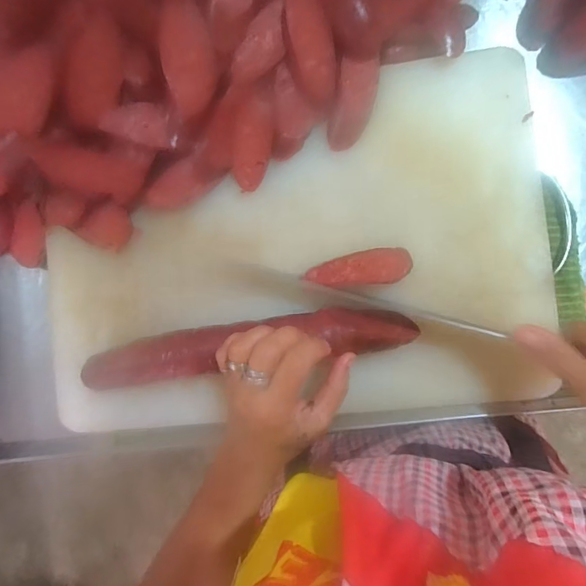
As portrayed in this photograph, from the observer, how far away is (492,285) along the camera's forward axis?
0.335 metres

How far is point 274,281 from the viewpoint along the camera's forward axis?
1.140 ft

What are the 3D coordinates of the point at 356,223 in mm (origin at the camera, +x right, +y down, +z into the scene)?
(56, -60, 353)

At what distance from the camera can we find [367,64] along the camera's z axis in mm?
343

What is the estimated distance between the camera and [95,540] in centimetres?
122.6

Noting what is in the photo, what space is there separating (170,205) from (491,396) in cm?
32.0

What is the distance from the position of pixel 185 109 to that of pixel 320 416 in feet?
0.879

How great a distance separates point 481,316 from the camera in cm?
33.2

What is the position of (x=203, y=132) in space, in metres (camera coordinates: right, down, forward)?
(-0.076, -0.136, 0.343)

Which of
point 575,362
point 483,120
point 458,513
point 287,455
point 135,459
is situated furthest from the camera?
point 135,459

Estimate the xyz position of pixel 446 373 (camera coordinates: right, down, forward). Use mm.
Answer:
(127, 67, 337)

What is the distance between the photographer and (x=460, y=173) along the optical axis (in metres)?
0.343

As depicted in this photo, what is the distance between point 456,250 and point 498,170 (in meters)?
0.075

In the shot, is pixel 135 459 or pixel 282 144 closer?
pixel 282 144

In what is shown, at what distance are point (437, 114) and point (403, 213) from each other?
8.9 cm

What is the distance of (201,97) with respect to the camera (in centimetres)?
33.1

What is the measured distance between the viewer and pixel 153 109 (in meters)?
0.332

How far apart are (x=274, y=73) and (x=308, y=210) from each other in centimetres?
11.4

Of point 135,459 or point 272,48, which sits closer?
point 272,48

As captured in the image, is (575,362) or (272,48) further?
(272,48)

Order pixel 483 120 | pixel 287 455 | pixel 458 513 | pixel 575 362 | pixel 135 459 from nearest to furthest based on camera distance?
1. pixel 458 513
2. pixel 575 362
3. pixel 287 455
4. pixel 483 120
5. pixel 135 459

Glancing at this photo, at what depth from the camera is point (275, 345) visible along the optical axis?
280 mm

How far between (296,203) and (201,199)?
0.283 ft
